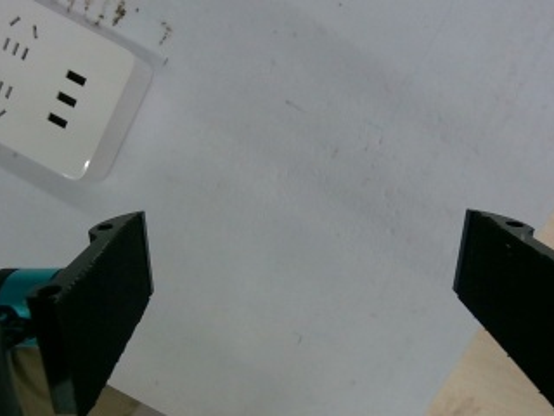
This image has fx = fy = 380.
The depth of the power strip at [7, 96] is 22.0 cm.
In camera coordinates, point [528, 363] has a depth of 7.9 cm.
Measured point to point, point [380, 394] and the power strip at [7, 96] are 31.0 cm apart.
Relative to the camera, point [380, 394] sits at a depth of 26.4 cm.
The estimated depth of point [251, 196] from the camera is 25.2 cm.
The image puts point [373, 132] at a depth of 24.5 cm.
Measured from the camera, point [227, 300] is 26.0 cm away.
